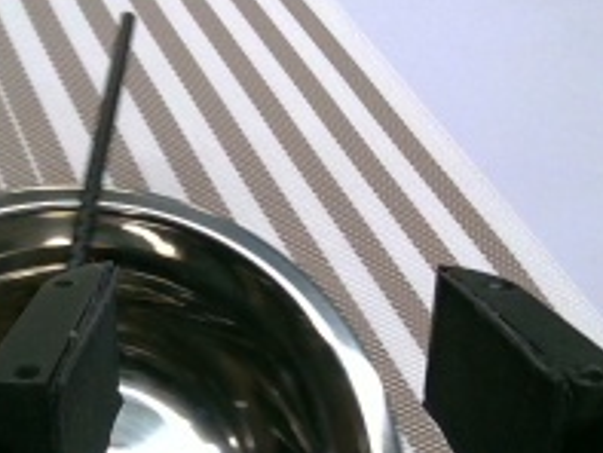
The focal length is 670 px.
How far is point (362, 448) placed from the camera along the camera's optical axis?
0.143 meters

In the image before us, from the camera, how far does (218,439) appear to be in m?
0.177

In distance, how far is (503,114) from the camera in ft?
1.004

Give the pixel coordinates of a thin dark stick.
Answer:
[105, 127]

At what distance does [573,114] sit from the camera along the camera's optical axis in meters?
0.317

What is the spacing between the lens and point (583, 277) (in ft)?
0.850

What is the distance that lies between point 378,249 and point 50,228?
0.122 m

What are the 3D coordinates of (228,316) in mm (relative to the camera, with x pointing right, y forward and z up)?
(-20, 172, -24)

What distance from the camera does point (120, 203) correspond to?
165 millimetres

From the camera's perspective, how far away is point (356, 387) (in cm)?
15.0

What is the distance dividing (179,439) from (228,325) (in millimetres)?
36

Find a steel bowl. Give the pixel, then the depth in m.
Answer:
[289,356], 0.164 m

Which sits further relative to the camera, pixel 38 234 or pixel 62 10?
pixel 62 10

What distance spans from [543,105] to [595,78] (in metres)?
0.041

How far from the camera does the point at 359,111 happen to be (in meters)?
0.286

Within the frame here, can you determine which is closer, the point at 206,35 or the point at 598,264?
the point at 598,264

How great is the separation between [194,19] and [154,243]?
16.2cm

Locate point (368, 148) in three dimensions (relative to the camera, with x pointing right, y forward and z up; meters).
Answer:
(0.026, 0.274, 0.031)

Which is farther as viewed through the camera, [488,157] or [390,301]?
[488,157]
